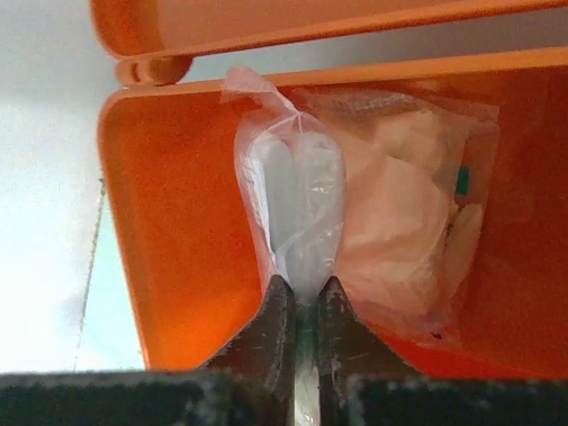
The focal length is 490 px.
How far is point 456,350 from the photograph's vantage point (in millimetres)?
237

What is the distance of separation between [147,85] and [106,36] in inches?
1.38

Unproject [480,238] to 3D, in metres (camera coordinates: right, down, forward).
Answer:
(0.094, 0.012, 0.225)

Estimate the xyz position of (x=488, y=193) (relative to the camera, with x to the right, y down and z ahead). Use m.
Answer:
(0.094, -0.009, 0.217)

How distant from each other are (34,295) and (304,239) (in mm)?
409

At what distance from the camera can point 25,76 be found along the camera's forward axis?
320 mm

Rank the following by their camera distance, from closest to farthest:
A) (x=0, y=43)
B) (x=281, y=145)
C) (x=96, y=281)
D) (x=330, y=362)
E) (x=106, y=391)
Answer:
(x=106, y=391) < (x=330, y=362) < (x=281, y=145) < (x=0, y=43) < (x=96, y=281)

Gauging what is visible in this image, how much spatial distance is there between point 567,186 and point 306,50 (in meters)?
0.145

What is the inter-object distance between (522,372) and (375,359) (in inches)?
7.25

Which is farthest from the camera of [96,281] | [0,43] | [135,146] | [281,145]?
[96,281]

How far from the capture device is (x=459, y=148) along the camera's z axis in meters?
0.206

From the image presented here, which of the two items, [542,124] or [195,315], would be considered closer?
[542,124]

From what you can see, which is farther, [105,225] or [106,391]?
[105,225]

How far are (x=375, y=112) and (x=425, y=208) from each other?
5.2 centimetres

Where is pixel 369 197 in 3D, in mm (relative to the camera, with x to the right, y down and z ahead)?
(40, -7, 224)

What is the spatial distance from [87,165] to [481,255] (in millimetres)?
317

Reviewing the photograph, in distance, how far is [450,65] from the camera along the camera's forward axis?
0.321 feet

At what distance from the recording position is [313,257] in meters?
0.128

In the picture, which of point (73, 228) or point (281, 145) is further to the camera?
point (73, 228)

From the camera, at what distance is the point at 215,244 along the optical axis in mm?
229

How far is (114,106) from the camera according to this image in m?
0.174

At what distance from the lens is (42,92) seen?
0.335 metres

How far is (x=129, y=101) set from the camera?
0.561 ft
